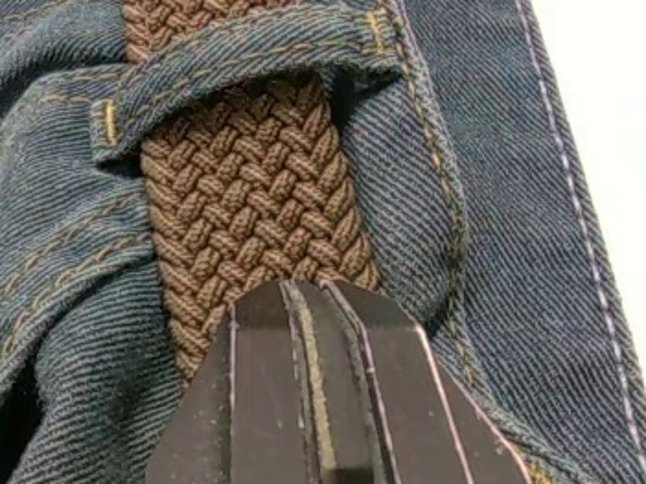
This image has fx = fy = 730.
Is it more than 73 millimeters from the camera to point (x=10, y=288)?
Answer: Yep
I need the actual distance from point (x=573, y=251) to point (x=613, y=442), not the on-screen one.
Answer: 29 millimeters
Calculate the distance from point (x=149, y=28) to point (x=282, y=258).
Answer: 48 millimeters
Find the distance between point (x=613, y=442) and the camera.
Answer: 91 millimeters
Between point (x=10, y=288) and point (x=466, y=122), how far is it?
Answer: 73 millimeters
